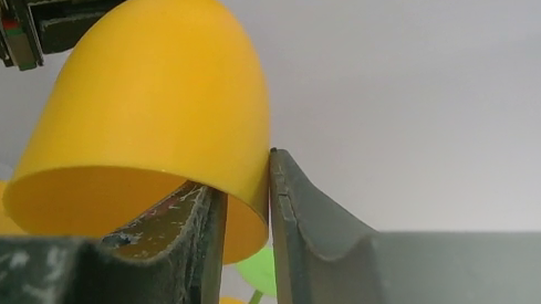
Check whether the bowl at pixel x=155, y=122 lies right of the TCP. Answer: no
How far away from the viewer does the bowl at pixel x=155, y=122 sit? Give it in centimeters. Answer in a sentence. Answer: Along the camera's viewing axis, the bowl at pixel x=155, y=122 is 12.3 cm out.
